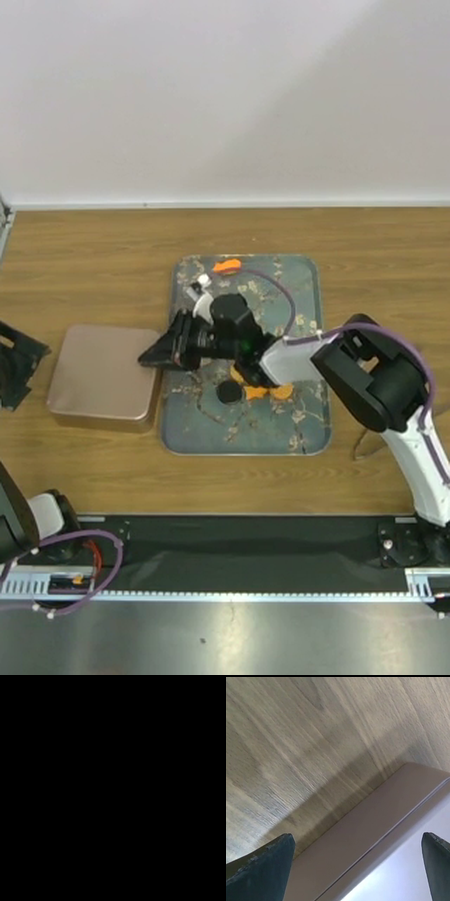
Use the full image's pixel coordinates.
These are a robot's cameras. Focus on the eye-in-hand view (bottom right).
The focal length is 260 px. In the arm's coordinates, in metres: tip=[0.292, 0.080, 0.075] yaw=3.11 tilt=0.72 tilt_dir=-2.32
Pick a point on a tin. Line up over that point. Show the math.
Tin: pixel (409, 873)
Spot straight below the gripper: (315, 806)
Offset right in the picture ~ 0.043 m
Offset up in the picture ~ -0.039 m
Picture right, in the arm's axes = (cos(yaw), sin(yaw)) = (cos(3.11), sin(3.11)) = (-1.000, 0.032)
Picture up, in the arm's axes = (-sin(yaw), cos(yaw)) = (-0.032, -1.000)
Move = offset right * picture right + offset up * picture up = 0.043 * (-1.000, 0.032) + (-0.039) * (-0.032, -1.000) = (-0.042, 0.040) m
New position = tip + move = (0.292, 0.080) + (-0.042, 0.040) = (0.250, 0.120) m
Length of the move = sqrt((-0.042)**2 + 0.040**2) = 0.058 m
Lined up before moving (within 0.02 m)? 0.058 >= 0.02, so no
